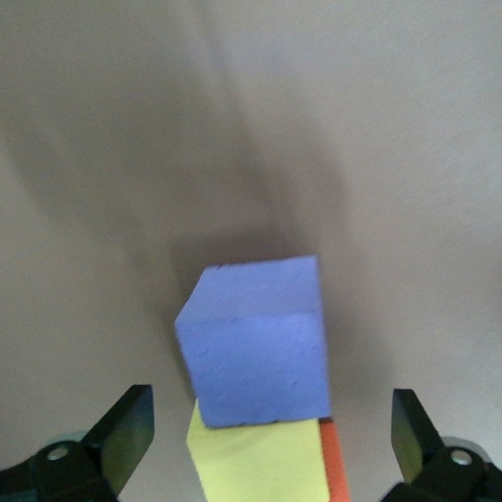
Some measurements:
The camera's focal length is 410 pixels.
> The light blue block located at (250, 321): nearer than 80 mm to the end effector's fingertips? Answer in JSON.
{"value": true}
